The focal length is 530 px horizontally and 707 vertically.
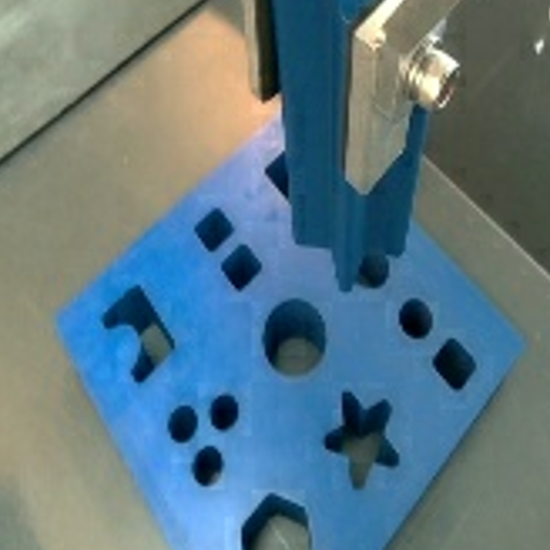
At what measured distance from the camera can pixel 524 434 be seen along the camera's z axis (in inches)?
14.57

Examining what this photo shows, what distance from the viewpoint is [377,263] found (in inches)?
15.06

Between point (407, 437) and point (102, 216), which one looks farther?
point (102, 216)

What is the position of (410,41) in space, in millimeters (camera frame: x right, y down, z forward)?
(28, -35, 102)

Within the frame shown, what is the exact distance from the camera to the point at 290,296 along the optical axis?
0.366 meters

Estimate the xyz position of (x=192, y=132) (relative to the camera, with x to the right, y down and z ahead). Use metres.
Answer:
(-0.077, -0.101, 0.489)

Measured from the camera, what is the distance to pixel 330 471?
32.2 cm

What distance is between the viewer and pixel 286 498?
31.8 cm

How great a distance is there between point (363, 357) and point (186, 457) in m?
0.122

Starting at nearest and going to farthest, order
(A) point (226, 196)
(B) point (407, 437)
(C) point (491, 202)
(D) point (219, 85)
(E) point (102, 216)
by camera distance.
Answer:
(B) point (407, 437), (A) point (226, 196), (C) point (491, 202), (E) point (102, 216), (D) point (219, 85)

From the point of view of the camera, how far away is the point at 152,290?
0.375 meters

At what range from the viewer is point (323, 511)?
314 mm

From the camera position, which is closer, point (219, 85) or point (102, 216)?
point (102, 216)

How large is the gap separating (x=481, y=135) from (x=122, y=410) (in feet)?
1.023

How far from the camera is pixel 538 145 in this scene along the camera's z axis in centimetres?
37.7

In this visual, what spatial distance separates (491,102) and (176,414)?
0.289m

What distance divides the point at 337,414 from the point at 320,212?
177 mm

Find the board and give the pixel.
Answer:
(296, 363)
